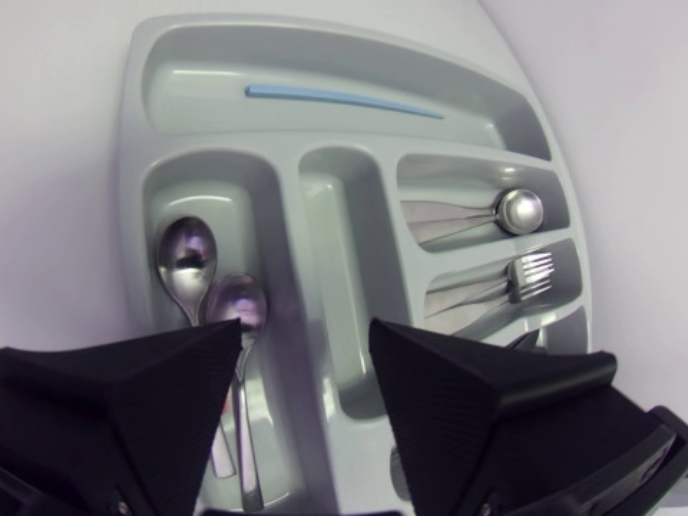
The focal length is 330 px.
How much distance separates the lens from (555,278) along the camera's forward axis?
0.277 m

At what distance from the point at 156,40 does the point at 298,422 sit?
201mm

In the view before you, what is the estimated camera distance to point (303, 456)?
0.139 m

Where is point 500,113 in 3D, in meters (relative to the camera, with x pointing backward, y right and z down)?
(-0.293, 0.170, -0.148)

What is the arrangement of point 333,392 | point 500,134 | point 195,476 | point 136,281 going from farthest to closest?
point 500,134
point 333,392
point 136,281
point 195,476

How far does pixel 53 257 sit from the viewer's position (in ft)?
0.350

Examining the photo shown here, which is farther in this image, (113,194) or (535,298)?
(535,298)

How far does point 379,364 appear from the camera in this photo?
4.36 inches

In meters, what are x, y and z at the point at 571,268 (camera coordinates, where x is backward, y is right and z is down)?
(-0.263, 0.223, 0.013)

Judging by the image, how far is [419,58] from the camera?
0.648 ft

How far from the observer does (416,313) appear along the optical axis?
0.486 feet

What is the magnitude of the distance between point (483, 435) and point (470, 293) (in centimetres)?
19.2

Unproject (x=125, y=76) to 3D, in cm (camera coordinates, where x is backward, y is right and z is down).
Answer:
(-10.8, -9.9, -8.4)

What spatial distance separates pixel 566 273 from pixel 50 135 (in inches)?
16.19

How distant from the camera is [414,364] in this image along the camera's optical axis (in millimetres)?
84

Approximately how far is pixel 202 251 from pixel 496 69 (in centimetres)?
46.6

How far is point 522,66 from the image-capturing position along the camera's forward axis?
479 millimetres

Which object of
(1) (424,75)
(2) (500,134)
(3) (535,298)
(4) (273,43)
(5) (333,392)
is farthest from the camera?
(2) (500,134)

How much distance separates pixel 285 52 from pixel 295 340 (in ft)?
0.535

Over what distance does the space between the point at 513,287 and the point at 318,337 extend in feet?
0.702

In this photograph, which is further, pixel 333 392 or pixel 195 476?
pixel 333 392

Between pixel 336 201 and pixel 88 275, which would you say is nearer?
pixel 88 275

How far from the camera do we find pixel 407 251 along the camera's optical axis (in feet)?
0.498
